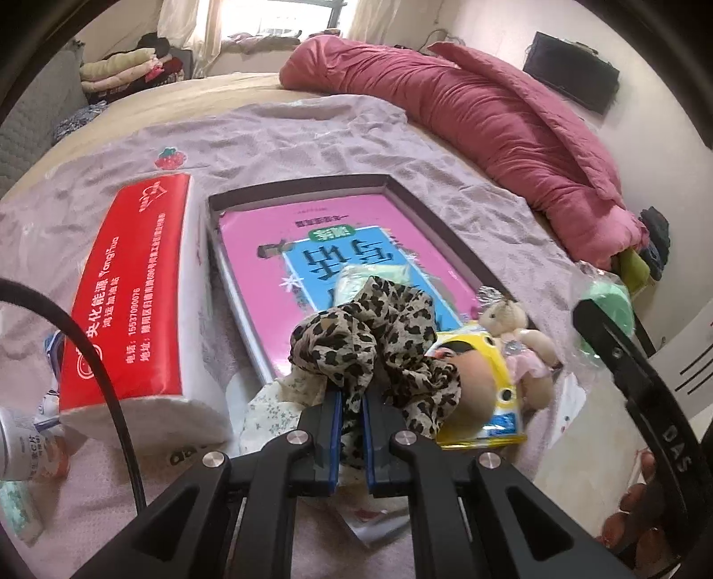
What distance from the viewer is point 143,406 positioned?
0.249ft

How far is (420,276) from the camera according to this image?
0.259 metres

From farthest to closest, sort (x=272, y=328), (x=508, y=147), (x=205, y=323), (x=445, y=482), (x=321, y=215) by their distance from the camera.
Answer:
1. (x=508, y=147)
2. (x=321, y=215)
3. (x=272, y=328)
4. (x=205, y=323)
5. (x=445, y=482)

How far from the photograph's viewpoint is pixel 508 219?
1.222 ft

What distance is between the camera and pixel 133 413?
76 mm

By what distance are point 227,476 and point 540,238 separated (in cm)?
49.4

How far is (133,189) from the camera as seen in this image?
0.459 feet

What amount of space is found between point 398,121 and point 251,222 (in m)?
0.579

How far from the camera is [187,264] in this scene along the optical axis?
12.5 cm

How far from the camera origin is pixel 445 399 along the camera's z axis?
111 millimetres

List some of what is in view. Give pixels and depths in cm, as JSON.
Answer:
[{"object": "tissue pack", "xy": [129, 294], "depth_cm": 9.5}, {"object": "shallow box lid", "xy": [425, 215], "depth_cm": 29.5}, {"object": "booklet", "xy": [285, 232], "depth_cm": 25.3}, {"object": "bedspread", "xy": [312, 134], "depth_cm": 43.4}, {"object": "small doll", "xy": [517, 330], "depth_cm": 19.9}, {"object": "rolled quilt", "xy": [490, 116], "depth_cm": 46.7}]

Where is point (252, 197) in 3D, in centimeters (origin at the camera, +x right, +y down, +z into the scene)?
(-10.4, -11.8, 25.3)

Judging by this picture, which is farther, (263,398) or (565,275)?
(565,275)

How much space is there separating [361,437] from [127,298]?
121mm

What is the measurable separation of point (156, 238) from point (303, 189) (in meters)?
0.196

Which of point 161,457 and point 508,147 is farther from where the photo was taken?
point 508,147

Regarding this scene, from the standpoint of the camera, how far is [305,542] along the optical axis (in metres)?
0.115

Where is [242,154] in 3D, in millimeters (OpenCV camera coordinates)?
(-169, -240, 344)
